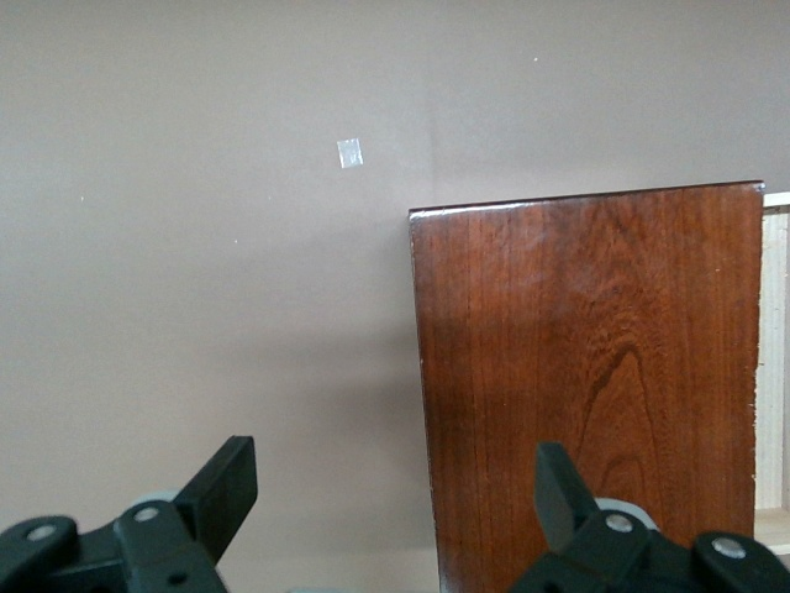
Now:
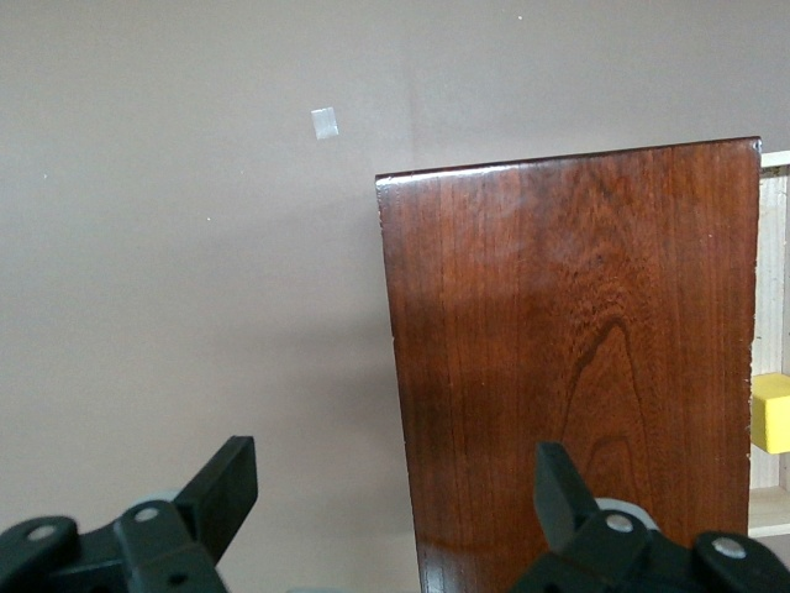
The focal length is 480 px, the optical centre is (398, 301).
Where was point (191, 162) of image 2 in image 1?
[222, 187]
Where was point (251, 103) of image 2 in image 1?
[280, 133]
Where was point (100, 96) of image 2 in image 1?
[138, 124]
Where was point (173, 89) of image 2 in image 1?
[207, 119]
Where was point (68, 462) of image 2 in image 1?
[90, 474]
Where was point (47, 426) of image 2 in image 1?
[71, 438]
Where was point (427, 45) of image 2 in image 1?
[448, 82]
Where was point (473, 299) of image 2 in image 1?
[497, 325]
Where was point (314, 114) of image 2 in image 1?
[339, 144]
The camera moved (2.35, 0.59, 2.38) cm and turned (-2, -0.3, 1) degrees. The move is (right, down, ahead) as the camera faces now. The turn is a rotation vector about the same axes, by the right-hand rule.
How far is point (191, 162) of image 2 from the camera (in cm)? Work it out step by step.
Same point in image 1: (222, 187)
Lens distortion: small
Without the rotation = (222, 187) rotated by (2, 0.3, -1) degrees = (221, 172)
Shift in x = 221 − 191 = 30 px
Pixels from centre = 221 − 398 = -177 px
Depth = (focal length × move right − pixels from centre × move ahead) / shift = (480 × 2.35 − (-177) × 2.38) / 30 = (1128 − (-421.26)) / 30 = 1549.26 / 30 = 51.6 cm
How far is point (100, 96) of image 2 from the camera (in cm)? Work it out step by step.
Same point in image 1: (138, 124)
Lens distortion: small
Without the rotation = (138, 124) rotated by (2, 0.3, -1) degrees = (135, 110)
Shift in x = 135 − 100 = 35 px
Pixels from centre = 135 − 398 = -263 px
Depth = (focal length × move right − pixels from centre × move ahead) / shift = (480 × 2.35 − (-263) × 2.38) / 35 = (1128 − (-625.94)) / 35 = 1753.94 / 35 = 50.1 cm
